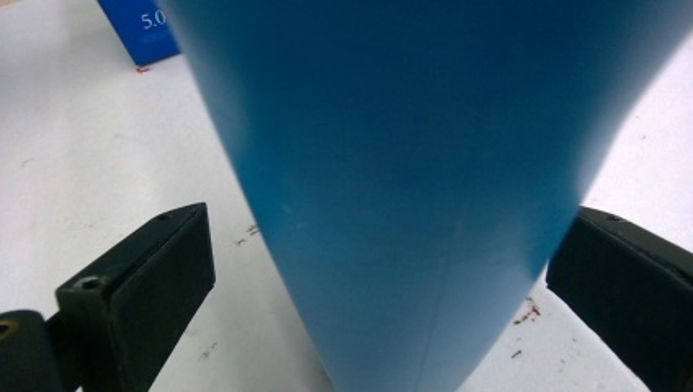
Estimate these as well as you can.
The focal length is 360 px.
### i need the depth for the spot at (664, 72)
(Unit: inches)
9.1

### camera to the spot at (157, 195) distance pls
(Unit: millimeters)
197

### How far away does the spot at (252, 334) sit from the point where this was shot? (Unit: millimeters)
148

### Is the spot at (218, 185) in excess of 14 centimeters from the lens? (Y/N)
Y

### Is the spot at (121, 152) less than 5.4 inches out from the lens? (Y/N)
N

